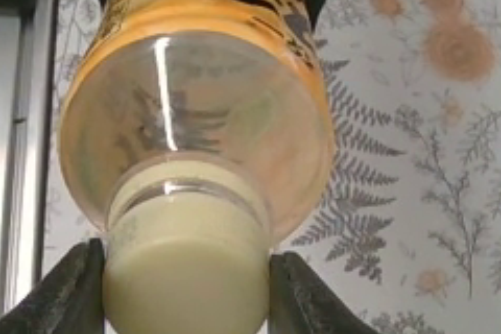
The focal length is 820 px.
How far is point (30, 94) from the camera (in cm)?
49.3
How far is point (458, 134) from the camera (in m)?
0.50
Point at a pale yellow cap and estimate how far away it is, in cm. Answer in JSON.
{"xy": [186, 253], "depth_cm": 13.5}
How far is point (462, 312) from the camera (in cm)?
46.0
